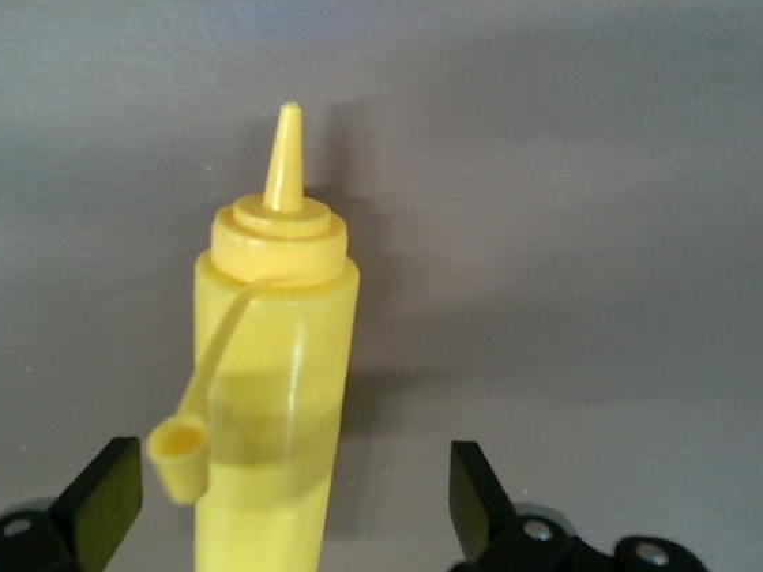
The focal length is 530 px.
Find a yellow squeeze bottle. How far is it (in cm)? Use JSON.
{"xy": [247, 447], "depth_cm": 15.3}
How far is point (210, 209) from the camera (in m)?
0.177
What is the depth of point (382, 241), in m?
0.174
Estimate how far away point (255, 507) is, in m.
0.162
